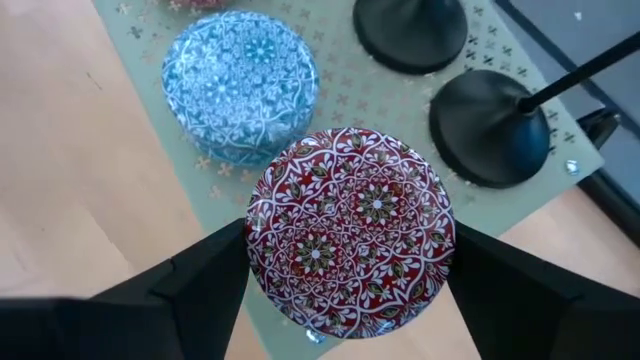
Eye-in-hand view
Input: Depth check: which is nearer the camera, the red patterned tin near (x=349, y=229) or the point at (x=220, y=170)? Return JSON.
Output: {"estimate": "red patterned tin near (x=349, y=229)"}
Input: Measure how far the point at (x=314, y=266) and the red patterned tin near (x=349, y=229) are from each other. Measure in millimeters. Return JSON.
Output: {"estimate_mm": 14}
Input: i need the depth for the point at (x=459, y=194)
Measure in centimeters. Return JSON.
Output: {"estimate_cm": 17.1}
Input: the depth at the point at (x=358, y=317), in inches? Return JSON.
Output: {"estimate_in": 3.5}
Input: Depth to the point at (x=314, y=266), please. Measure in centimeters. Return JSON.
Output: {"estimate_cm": 9.0}
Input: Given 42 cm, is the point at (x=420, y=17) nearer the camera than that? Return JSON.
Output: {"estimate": true}
